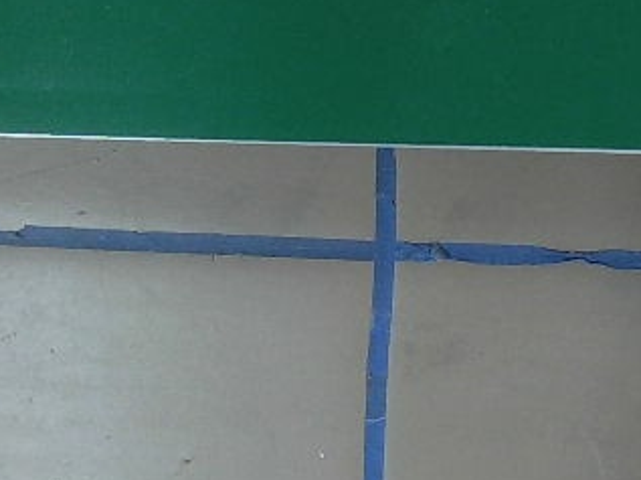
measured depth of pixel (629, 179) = 44.9 centimeters.
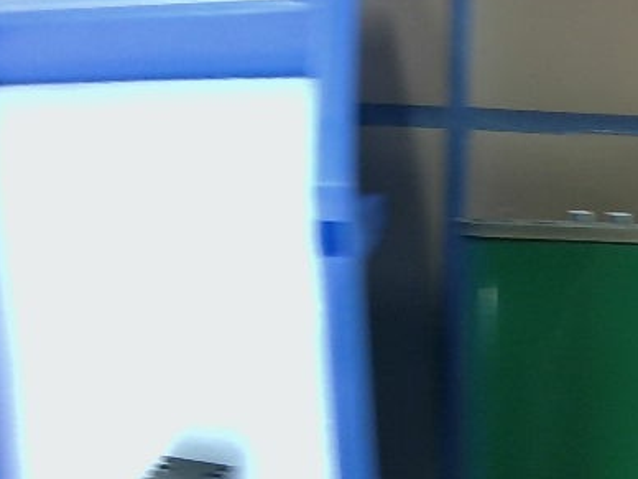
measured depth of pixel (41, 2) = 29.8 centimeters.
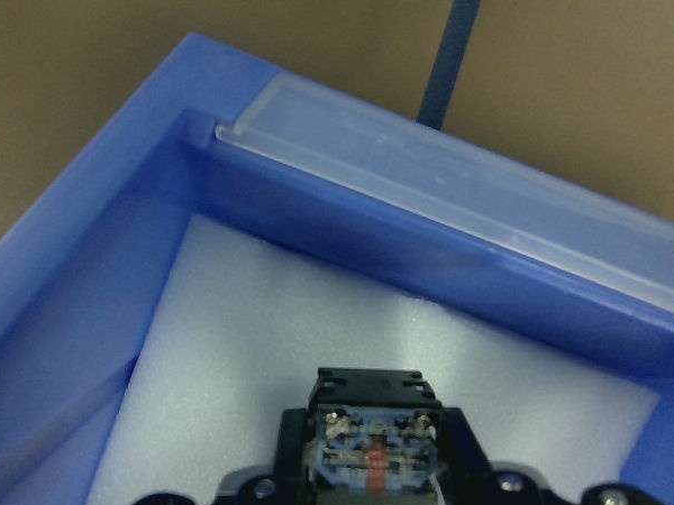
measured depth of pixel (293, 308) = 17.6 centimeters.
